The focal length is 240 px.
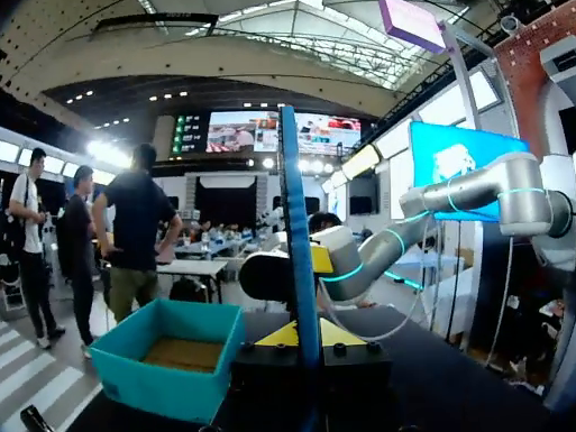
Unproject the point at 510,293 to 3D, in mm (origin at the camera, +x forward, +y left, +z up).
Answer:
(1248, -1841, -631)

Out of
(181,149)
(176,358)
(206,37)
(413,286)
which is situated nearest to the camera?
(176,358)

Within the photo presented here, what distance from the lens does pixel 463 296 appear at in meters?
1.533

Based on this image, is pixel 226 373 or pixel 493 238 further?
pixel 493 238

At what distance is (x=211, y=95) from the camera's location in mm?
6397

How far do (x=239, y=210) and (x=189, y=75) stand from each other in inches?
174.89

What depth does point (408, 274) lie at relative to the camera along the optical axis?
13.866 feet

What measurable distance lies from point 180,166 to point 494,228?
8229 mm

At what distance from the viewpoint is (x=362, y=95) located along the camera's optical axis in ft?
18.853

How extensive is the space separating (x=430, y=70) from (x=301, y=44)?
3.239m

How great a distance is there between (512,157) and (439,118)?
3.712 meters

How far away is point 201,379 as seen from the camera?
0.307 m

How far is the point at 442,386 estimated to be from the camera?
0.360 metres

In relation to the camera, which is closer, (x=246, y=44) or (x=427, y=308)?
(x=427, y=308)

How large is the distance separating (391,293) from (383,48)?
5563mm

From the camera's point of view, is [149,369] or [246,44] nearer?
[149,369]

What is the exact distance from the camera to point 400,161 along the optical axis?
4.684 metres

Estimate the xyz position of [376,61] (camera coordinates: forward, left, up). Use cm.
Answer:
(480.1, -211.0, 399.7)

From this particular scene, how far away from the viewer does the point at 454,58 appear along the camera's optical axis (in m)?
1.540

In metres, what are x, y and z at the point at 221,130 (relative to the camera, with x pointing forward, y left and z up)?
(7.039, 2.146, 2.709)

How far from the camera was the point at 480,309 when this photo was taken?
4.593ft

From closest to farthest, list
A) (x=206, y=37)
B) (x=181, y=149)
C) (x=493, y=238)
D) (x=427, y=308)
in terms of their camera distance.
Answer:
1. (x=493, y=238)
2. (x=427, y=308)
3. (x=206, y=37)
4. (x=181, y=149)

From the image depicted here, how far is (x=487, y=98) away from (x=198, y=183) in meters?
7.804
